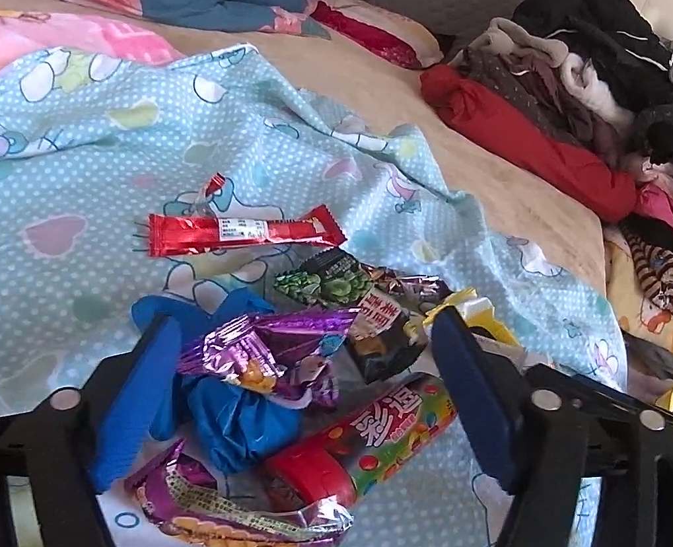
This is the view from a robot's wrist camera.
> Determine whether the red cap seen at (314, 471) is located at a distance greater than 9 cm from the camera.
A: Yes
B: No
A
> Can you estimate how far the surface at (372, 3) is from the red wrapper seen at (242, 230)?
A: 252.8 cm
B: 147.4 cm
B
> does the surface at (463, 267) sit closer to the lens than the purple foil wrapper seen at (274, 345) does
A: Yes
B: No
B
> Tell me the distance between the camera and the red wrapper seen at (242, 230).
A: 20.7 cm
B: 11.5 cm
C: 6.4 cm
A
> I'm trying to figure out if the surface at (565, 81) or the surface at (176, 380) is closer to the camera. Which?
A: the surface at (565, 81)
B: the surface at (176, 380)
B
